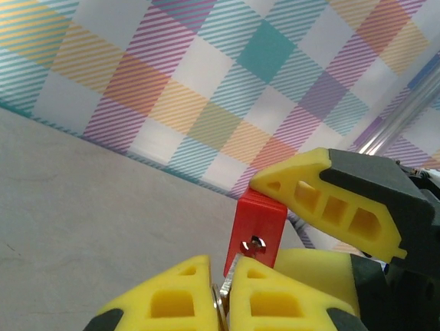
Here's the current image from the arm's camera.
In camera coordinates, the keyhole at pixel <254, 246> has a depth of 126 millimeters.
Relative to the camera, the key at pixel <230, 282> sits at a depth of 79 millimeters.
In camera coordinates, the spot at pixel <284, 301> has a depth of 71 millimeters.
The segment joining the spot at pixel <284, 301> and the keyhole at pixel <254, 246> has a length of 55 millimeters.
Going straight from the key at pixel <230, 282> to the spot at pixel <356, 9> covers 635 millimeters.
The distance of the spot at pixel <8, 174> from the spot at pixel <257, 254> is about 374 millimeters.
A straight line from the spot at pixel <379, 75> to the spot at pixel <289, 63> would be 229 millimeters long.
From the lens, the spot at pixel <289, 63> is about 588 millimeters away.
